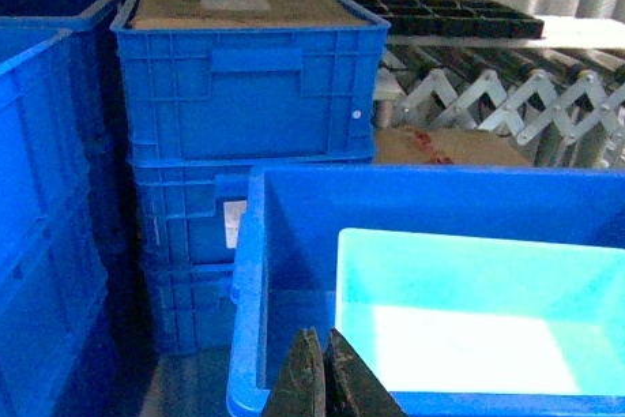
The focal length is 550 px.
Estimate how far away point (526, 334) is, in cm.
62.1
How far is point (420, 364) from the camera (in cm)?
58.3
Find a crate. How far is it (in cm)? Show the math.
Pixel: (236, 93)
Endpoints: (123, 74), (376, 67)
Size in pixels = sqrt((376 - 123)^2 + (74 - 67)^2) = 253 px
Real size ≈ 29.9 cm
Distance from the camera = focal length * real size / size in pixels = 550 * 29.9 / 253 = 65.0 cm
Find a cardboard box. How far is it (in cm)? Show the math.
Pixel: (176, 2)
Endpoints: (140, 2), (337, 2)
Size in pixels = 337 - 140 = 197 px
Real size ≈ 28.3 cm
Distance from the camera = focal length * real size / size in pixels = 550 * 28.3 / 197 = 79.0 cm
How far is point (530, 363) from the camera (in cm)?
58.6
